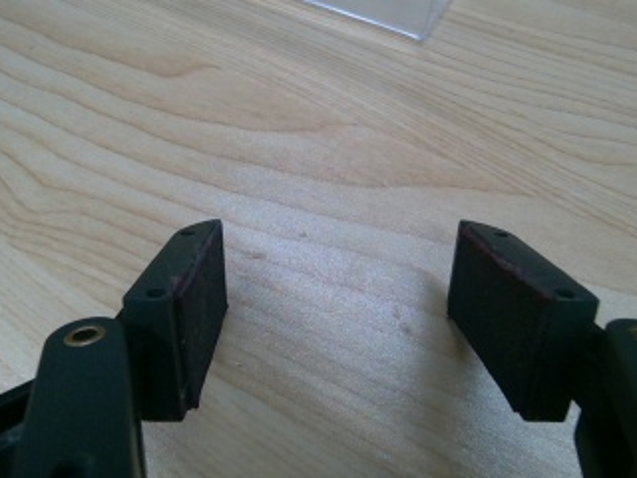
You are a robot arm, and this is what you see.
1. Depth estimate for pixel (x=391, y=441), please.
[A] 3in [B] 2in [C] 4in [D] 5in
[C] 4in
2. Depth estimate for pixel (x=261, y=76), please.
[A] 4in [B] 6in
[B] 6in
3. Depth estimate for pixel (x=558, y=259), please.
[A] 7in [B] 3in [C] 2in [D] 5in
[D] 5in
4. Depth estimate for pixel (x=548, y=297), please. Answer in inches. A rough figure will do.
3in
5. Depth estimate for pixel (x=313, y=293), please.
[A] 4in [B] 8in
[A] 4in
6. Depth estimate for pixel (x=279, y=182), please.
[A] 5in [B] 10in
[A] 5in
